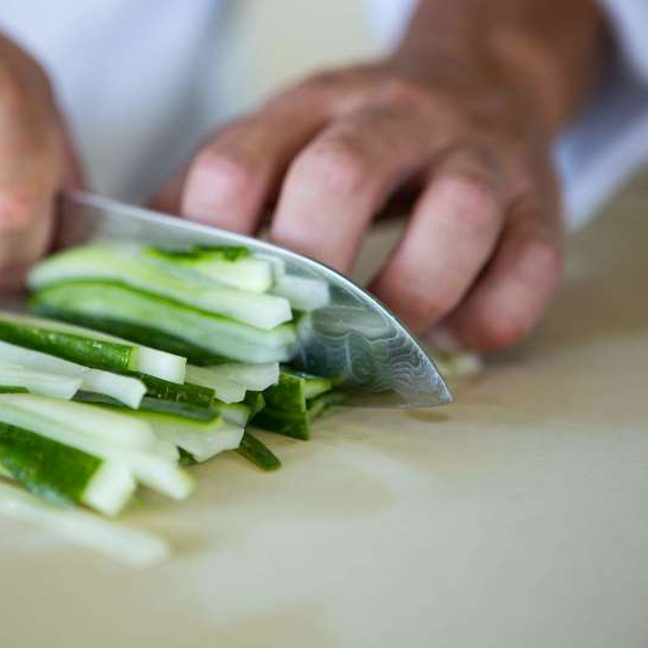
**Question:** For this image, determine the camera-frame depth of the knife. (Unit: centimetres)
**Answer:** Around 32.0cm.

